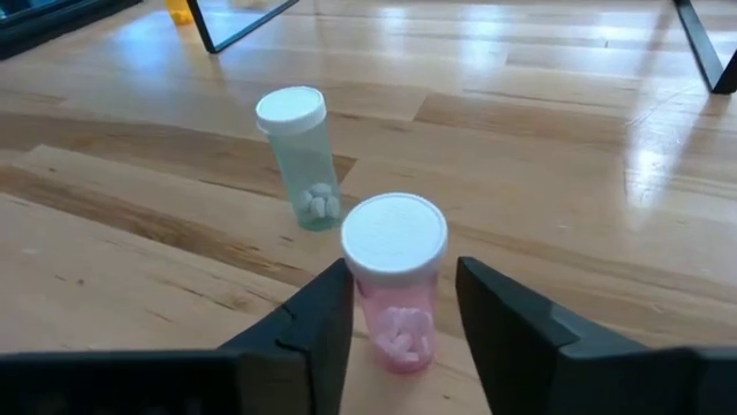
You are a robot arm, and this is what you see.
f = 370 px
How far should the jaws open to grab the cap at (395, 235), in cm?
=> 2.5 centimetres
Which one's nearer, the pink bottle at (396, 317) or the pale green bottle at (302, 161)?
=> the pink bottle
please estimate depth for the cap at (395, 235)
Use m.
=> 0.089 metres
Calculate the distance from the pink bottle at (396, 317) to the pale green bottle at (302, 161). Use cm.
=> 7.8 centimetres
